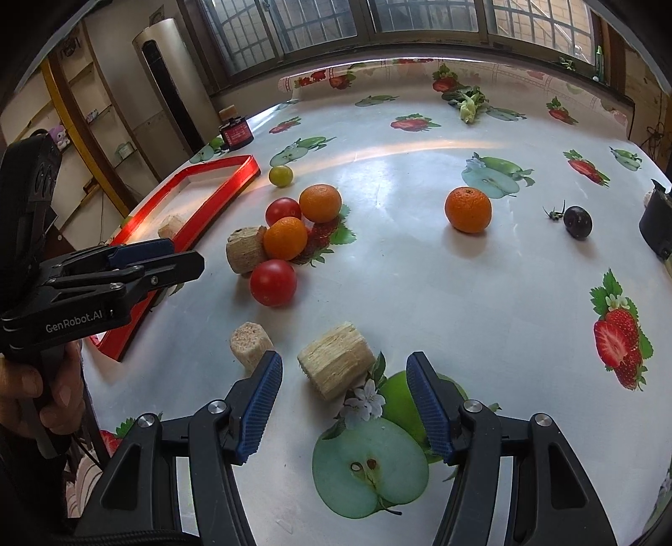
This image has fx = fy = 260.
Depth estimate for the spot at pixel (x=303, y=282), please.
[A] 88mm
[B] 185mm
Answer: [B]
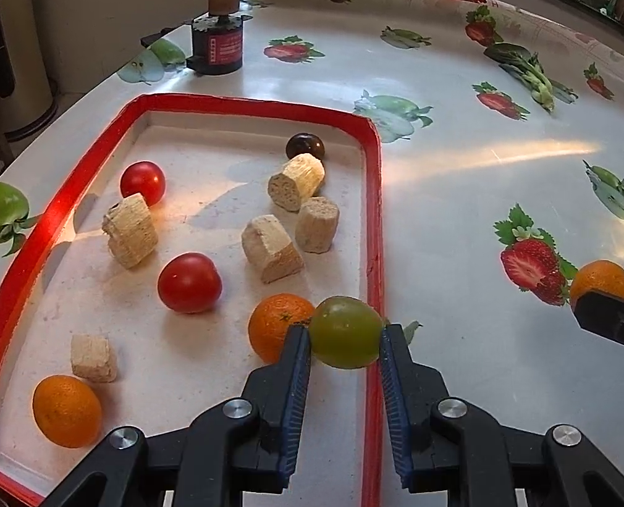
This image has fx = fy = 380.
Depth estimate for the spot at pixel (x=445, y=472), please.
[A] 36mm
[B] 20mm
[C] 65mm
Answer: [C]
